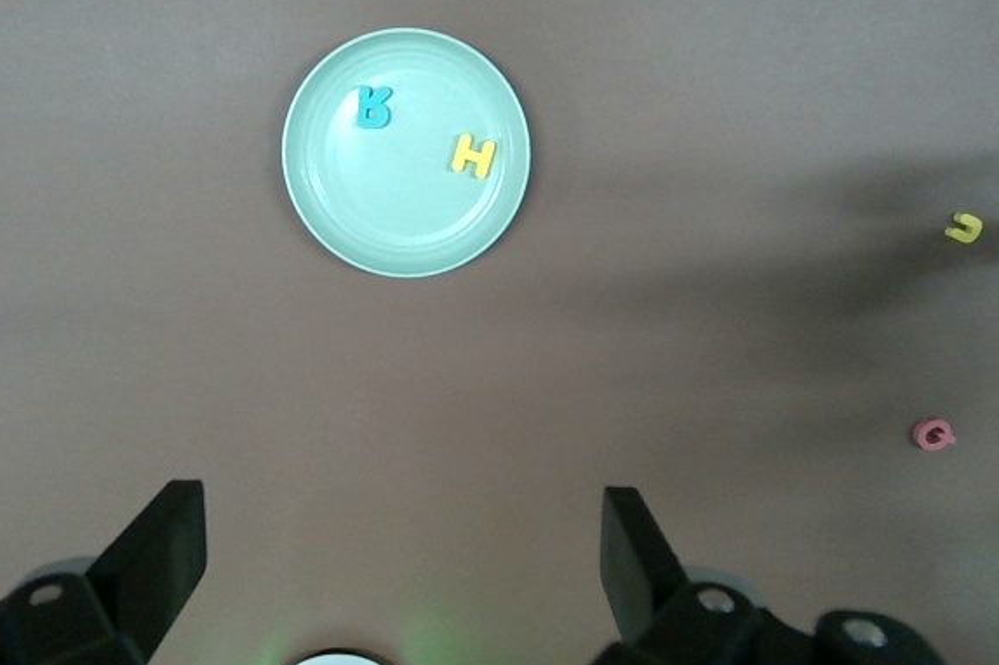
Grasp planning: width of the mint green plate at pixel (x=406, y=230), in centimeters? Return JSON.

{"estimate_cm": 20.1}

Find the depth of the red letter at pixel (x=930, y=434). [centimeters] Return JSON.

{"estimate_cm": 65.4}

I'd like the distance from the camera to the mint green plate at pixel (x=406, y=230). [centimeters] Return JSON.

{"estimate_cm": 57.9}

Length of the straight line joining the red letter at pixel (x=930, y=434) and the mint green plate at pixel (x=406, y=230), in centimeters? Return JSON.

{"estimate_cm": 54.9}

